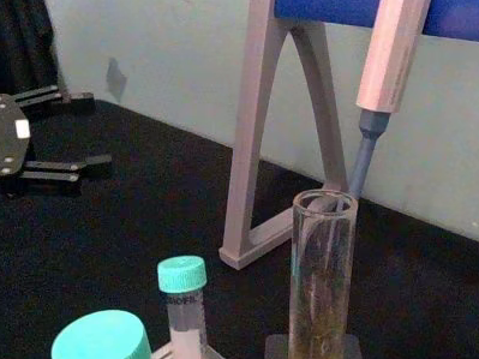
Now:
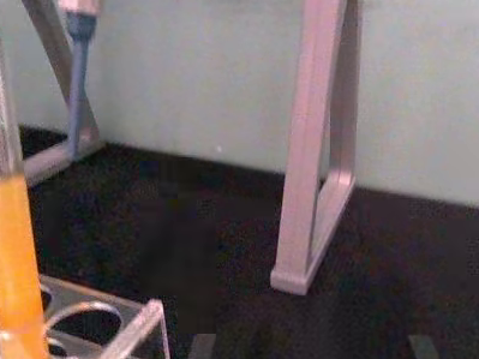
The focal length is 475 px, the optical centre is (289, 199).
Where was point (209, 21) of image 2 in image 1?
out of view
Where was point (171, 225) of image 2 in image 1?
[424, 324]
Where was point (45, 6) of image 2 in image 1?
[322, 71]
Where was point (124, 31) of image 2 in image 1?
hidden
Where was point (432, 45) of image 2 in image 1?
out of view
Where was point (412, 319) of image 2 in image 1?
out of view
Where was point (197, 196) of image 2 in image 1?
[451, 287]
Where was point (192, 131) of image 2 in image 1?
[448, 201]
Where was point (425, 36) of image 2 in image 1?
out of view
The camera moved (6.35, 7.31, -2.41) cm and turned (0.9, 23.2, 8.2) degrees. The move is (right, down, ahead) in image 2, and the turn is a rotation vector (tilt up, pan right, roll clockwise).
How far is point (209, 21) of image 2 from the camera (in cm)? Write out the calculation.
Same point in image 1: out of view, so can't triangulate
Estimated depth ≈ 43.9 cm
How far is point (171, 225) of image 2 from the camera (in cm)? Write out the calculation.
Same point in image 1: (424, 324)
Lens distortion: small
Without the rotation = (424, 324) rotated by (-0.9, -23.2, -8.2) degrees = (245, 321)
Shift in y = 321 - 225 = 96 px
Pixels from centre = 321 - 199 = 122 px
Depth = (focal length * move down - pixels from centre * move ahead) / shift = (475 * 7.31 - 122 * (-2.41)) / 96 = (3472.25 - (-294.02)) / 96 = 3766.27 / 96 = 39.2 cm
